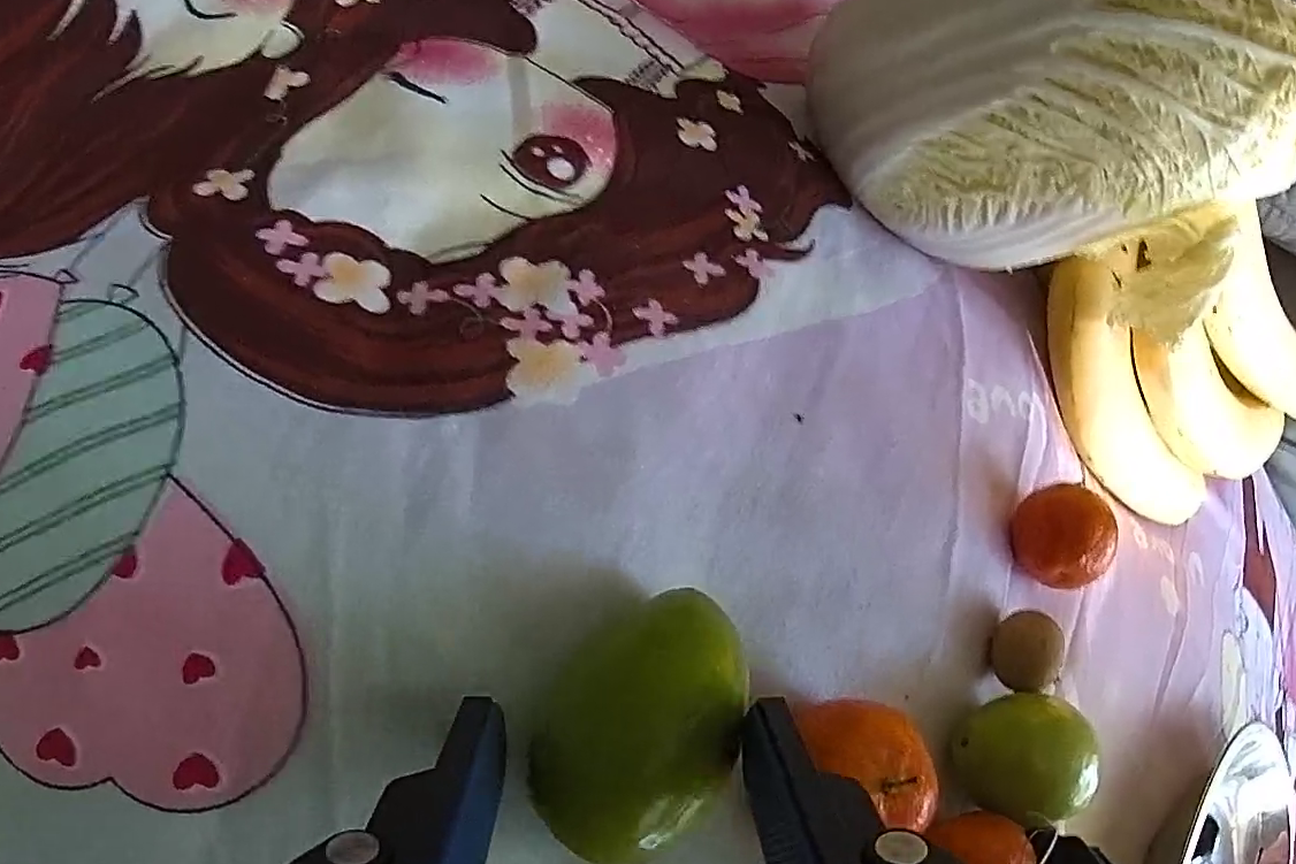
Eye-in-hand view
Of the cartoon-print cloth seen at (x=284, y=246) and the green fruit seen at (x=642, y=713), nearest the camera position is the green fruit.
The width of the green fruit seen at (x=642, y=713) is three centimetres.
The overall length of the green fruit seen at (x=642, y=713) works out to five centimetres.
Straight-line distance, the orange seen at (x=873, y=744) to the cartoon-print cloth seen at (x=284, y=246): sixteen centimetres.
